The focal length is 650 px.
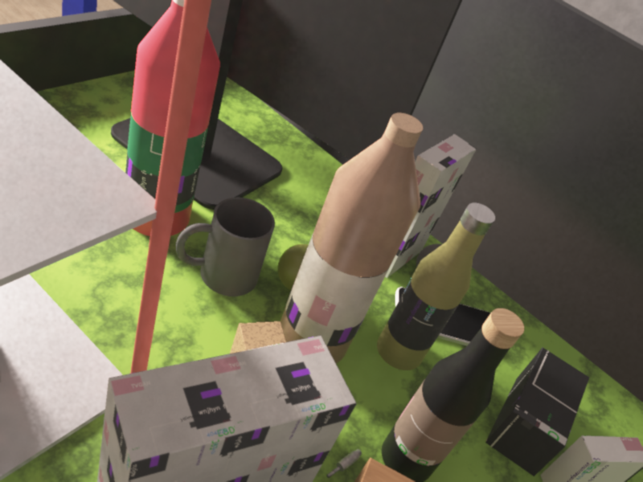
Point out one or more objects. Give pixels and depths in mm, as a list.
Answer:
- mug (229,251): 737 mm
- bottle (433,292): 692 mm
- box (538,412): 700 mm

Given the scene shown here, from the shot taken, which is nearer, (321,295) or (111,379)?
(111,379)

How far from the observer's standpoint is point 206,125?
2.463ft

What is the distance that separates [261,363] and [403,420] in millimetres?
225

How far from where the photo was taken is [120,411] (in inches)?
16.69

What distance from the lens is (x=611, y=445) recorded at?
0.669 metres

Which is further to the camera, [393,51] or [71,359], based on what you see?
[393,51]

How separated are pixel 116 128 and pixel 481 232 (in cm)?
56.8

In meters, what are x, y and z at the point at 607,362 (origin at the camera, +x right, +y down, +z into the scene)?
(0.471, 0.201, 1.067)

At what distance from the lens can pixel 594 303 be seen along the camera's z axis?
3.424 ft

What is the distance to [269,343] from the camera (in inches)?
25.28

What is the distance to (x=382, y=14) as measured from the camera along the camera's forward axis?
27.41 inches

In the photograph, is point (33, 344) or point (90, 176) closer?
point (90, 176)

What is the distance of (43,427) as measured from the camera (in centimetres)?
59.8

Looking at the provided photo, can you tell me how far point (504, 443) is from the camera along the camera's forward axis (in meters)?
0.720

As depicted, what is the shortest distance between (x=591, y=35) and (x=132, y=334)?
72.6 centimetres

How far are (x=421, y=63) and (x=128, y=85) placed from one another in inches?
21.76

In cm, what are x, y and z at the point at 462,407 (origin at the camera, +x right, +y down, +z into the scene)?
(12.6, 15.0, 58.0)
